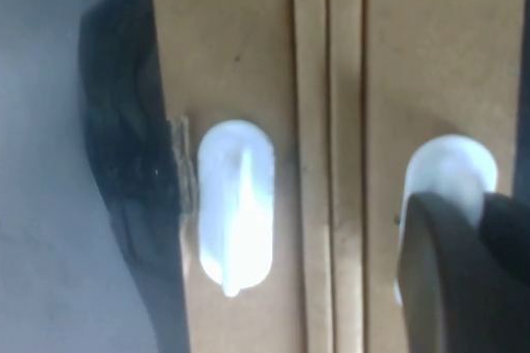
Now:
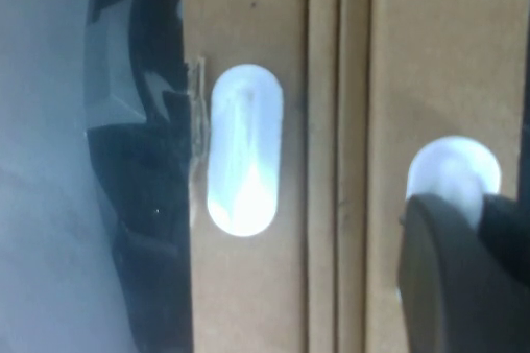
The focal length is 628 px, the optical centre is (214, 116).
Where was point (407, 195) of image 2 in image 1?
moved
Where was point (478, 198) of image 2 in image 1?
moved
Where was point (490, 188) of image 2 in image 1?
moved
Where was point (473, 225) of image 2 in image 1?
on the gripper
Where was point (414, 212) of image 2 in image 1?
on the gripper
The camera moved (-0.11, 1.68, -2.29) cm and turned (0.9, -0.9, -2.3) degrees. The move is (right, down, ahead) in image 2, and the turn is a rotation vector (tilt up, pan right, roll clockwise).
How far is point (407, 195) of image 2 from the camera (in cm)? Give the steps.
Match in image 1: it moved, so can't triangulate
Depth: about 11.8 cm
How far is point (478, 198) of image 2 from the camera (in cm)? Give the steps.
Match in image 1: it moved, so can't triangulate
Depth: about 10.8 cm
